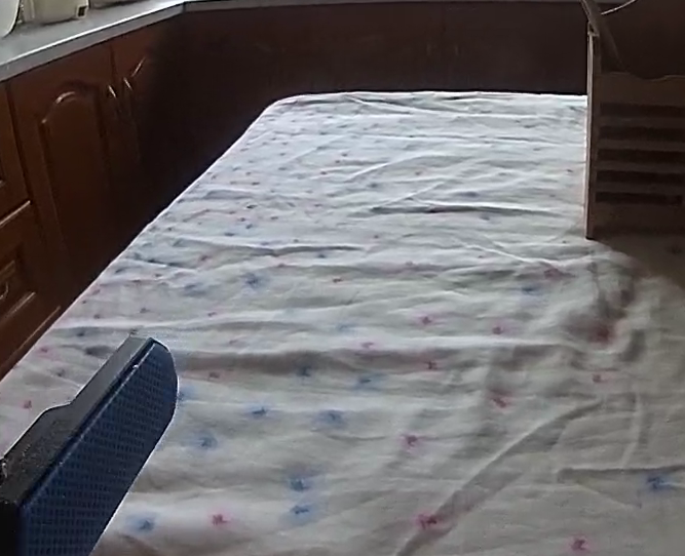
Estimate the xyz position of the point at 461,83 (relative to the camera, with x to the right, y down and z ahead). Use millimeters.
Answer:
(296, -486, 1520)

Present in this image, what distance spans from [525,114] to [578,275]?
32.7 centimetres

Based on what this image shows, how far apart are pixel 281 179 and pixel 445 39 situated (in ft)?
3.593

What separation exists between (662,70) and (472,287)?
209 mm

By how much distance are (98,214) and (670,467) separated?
4.328ft

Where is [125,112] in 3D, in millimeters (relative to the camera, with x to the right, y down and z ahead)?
(-521, -370, 1405)

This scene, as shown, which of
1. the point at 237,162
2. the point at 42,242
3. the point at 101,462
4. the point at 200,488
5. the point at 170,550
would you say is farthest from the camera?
the point at 42,242

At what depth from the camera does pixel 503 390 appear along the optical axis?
11.51 inches

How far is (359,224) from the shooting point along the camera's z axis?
0.456 m

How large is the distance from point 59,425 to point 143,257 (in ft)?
1.196

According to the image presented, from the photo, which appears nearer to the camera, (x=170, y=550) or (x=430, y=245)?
(x=170, y=550)

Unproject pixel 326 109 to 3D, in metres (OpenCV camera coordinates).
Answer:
(-0.021, -0.194, 0.716)

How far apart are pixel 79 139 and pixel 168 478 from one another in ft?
3.790

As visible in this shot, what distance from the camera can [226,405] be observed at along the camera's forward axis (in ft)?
0.988

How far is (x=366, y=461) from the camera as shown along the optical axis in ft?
0.864

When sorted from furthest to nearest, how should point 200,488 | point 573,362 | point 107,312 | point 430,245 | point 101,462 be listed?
point 430,245 → point 107,312 → point 573,362 → point 200,488 → point 101,462

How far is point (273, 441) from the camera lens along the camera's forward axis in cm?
27.9

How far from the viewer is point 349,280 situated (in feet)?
1.288

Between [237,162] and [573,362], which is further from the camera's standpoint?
[237,162]

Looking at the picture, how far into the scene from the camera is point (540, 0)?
4.471ft

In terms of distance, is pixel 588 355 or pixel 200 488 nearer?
pixel 200 488

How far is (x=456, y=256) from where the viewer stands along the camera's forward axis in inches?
15.87

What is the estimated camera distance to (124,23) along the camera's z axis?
1319 mm
